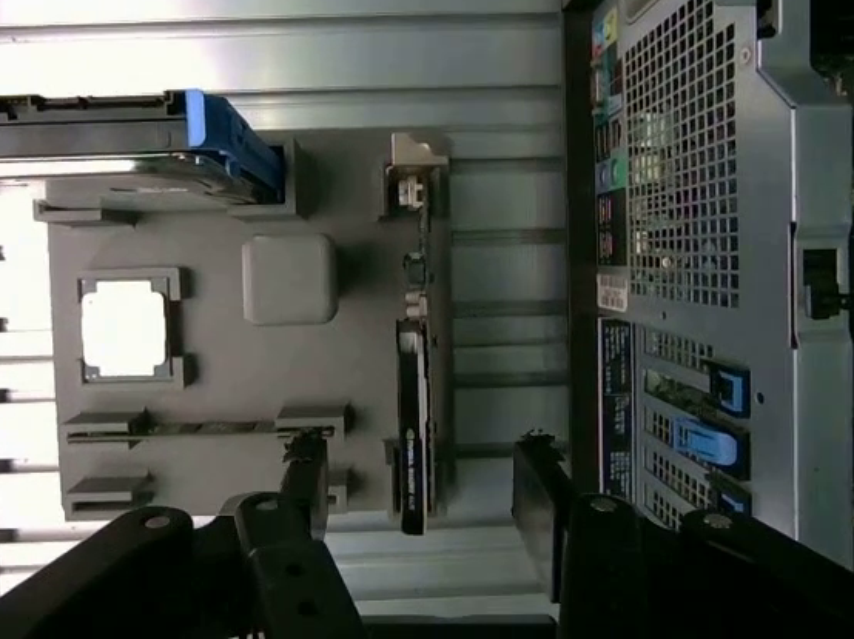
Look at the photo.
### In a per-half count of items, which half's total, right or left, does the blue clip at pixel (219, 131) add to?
left

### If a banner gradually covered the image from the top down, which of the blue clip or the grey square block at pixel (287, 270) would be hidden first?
the blue clip

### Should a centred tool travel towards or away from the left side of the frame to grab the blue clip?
towards

